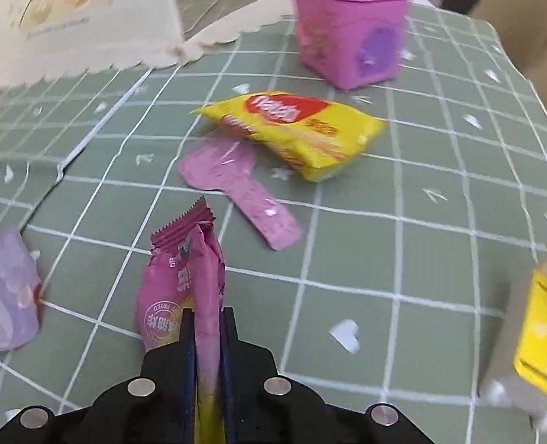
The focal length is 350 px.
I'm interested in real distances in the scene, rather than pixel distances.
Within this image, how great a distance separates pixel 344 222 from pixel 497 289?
3.93 inches

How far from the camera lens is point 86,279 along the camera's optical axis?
0.177 m

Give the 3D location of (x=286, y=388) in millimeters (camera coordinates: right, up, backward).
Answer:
(5, -40, -78)

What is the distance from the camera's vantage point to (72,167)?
0.770 ft

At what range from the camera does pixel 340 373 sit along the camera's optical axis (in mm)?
145

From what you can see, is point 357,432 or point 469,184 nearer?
point 357,432

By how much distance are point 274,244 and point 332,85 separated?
0.162m

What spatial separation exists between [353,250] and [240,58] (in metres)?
0.227

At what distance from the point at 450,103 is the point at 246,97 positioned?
17.6 centimetres

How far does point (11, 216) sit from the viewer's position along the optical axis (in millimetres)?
209

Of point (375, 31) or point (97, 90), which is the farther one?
point (97, 90)

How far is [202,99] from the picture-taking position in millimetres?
271

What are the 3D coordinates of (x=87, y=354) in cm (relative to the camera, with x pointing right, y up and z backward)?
(-9.4, -6.9, -15.1)

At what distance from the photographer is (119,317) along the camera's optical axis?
16.3 cm

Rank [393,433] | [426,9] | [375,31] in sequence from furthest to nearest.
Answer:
[426,9] → [375,31] → [393,433]

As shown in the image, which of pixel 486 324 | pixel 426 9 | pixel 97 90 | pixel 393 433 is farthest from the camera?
pixel 426 9

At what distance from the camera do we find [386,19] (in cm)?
21.8

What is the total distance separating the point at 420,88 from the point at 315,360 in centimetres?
24.4

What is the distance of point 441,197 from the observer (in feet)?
0.658

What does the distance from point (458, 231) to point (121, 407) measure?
0.192m

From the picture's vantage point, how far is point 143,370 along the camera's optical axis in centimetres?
8.2

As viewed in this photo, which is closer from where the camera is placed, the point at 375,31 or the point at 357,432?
the point at 357,432

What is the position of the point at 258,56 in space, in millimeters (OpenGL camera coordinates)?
(-9, 160, -309)
